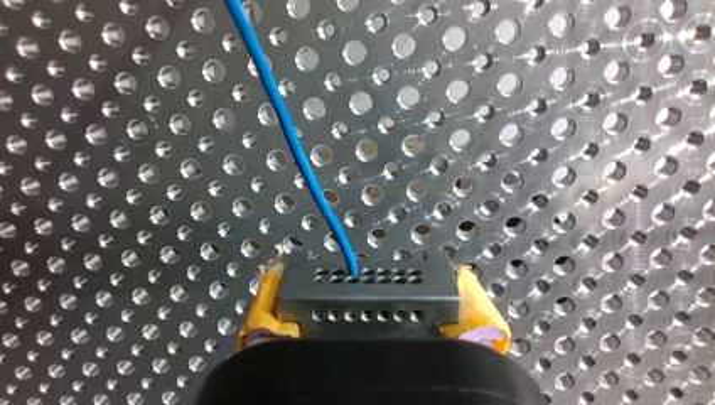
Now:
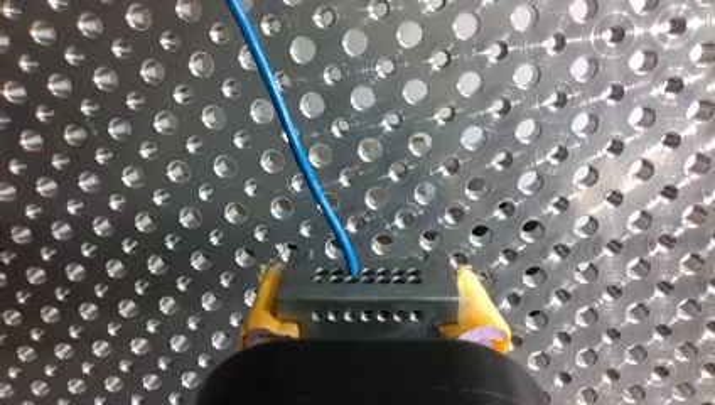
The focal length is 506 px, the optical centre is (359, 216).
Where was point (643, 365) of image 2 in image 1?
[663, 349]
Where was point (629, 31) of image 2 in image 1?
[657, 37]
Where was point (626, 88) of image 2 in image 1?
[653, 90]
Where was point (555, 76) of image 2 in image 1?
[588, 78]
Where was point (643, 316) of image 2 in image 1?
[664, 303]
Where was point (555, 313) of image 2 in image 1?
[582, 299]
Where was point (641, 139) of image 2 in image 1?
[666, 137]
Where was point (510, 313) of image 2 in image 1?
[539, 299]
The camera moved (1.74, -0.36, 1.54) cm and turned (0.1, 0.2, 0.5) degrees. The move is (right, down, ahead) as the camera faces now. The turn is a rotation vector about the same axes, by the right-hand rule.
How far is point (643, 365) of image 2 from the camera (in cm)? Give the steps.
In image 1: (663, 349)
Lens distortion: small
Without the rotation = (663, 349) rotated by (-0.1, -0.2, -0.5) degrees = (662, 347)
Parallax in x = 662 - 643 = 19 px
Pixels from centre = 662 - 359 = 303 px
Depth = (focal length · move right - pixels from centre · move ahead) / parallax = (506 · 1.74 - 303 · 1.54) / 19 = (880.44 - 466.62) / 19 = 413.82 / 19 = 21.8 cm
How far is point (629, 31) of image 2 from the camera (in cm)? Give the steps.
In image 1: (657, 37)
Lens distortion: small
Without the rotation = (657, 37) rotated by (-0.1, -0.2, -0.5) degrees = (653, 36)
Parallax in x = 653 - 629 = 24 px
Pixels from centre = 653 - 359 = 294 px
Depth = (focal length · move right - pixels from centre · move ahead) / parallax = (506 · 1.74 - 294 · 1.54) / 24 = (880.44 - 452.76) / 24 = 427.68 / 24 = 17.8 cm
